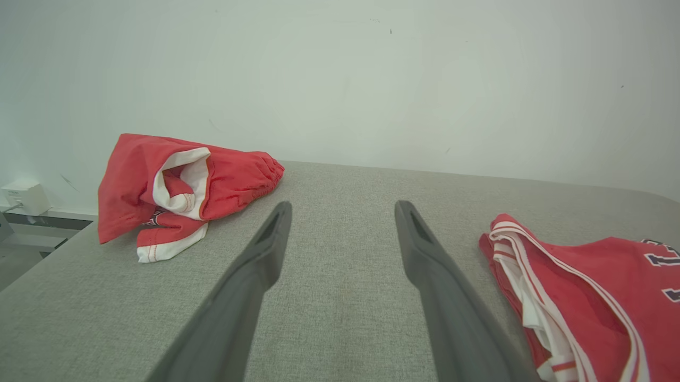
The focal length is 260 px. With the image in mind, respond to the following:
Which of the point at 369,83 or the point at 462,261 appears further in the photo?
the point at 369,83

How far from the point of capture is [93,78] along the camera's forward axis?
22.66 inches

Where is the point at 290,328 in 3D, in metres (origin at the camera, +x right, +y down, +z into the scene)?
(-0.040, 0.100, 0.205)

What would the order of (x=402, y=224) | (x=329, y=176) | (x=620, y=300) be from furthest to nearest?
1. (x=329, y=176)
2. (x=620, y=300)
3. (x=402, y=224)

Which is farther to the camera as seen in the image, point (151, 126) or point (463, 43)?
point (151, 126)

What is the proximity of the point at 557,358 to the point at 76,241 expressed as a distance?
1.554 feet

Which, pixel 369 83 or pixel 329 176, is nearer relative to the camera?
pixel 329 176

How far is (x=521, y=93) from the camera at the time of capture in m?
0.583

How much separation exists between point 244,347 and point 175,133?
720 mm

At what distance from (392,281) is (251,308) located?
0.633 feet

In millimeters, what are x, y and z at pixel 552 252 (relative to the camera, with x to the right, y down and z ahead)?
(209, 49, 250)

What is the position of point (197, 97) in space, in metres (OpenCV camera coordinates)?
(-0.336, -0.249, 0.595)

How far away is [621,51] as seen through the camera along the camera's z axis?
53.7 centimetres

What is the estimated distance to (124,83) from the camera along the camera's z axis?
58.2cm

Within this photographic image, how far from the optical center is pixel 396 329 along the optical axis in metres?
0.207

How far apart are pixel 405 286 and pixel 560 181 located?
27.49 inches

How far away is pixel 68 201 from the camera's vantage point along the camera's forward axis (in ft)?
2.400

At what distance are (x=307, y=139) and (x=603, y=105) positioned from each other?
72.0cm

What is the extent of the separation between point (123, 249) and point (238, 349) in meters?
0.294

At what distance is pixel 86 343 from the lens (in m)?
0.186

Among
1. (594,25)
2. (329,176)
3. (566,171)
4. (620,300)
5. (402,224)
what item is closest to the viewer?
(402,224)

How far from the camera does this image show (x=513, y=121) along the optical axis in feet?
2.009

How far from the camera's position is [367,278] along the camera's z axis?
0.246 metres
